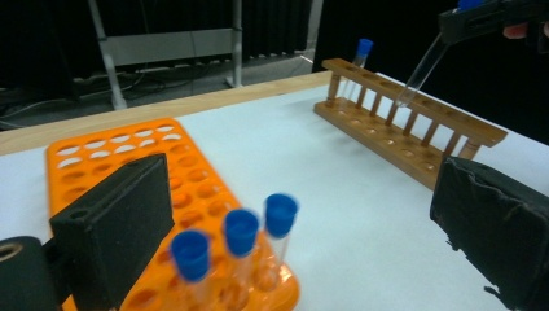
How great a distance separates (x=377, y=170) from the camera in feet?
1.164

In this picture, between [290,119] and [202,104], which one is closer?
[290,119]

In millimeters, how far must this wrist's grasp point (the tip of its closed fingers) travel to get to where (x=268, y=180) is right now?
211

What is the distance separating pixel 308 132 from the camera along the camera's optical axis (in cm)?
41.2

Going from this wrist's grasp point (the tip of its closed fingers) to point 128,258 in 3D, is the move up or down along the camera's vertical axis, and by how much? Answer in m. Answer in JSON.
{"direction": "down", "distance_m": 0.018}

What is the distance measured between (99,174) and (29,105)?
6.062 feet

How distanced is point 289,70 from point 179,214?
7.505 feet

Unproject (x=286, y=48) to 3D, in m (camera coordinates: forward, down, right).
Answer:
(2.608, -0.998, 0.113)

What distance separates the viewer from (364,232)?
0.274m

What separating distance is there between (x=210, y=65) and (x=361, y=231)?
224.1 cm

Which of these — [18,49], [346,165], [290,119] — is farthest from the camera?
[18,49]

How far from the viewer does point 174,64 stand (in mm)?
2129

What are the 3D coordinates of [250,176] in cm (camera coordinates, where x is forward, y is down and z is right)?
(32.5, 2.4, -2.8)

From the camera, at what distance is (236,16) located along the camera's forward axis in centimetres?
167.8

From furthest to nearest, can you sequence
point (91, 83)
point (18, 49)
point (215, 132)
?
point (91, 83) > point (18, 49) > point (215, 132)

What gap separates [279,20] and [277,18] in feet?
0.054

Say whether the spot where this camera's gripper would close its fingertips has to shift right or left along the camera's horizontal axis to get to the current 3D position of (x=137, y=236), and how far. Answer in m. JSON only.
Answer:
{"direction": "left", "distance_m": 0.045}

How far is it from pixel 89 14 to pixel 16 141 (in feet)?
5.882

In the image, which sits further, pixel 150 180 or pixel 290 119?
pixel 290 119

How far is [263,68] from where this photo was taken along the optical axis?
7.737 feet

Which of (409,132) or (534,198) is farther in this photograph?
(409,132)

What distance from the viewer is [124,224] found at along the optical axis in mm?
68

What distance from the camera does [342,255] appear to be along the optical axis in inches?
9.88

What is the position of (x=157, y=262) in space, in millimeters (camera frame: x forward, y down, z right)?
(180, 68, -75)

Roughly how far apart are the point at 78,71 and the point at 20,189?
1.965m

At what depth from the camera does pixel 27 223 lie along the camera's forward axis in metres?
0.249

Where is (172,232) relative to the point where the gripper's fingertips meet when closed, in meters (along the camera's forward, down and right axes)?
(0.085, 0.047, -0.081)
